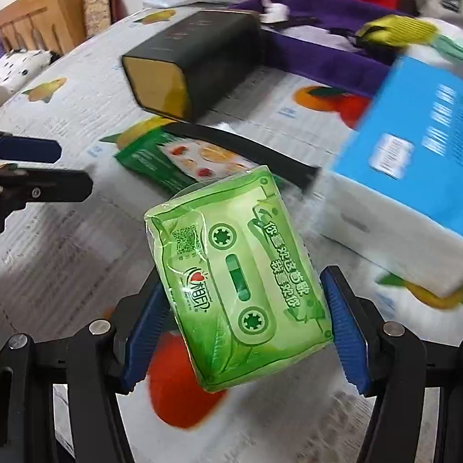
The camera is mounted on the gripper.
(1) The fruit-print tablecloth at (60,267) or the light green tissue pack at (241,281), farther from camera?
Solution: The fruit-print tablecloth.
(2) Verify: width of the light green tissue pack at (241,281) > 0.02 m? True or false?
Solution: True.
